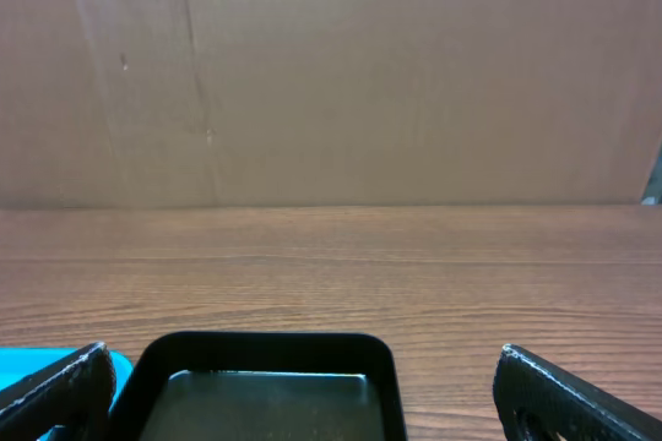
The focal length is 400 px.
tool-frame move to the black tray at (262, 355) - Left: 3.3 centimetres, then down: 16.4 centimetres, then forward: 17.5 centimetres.
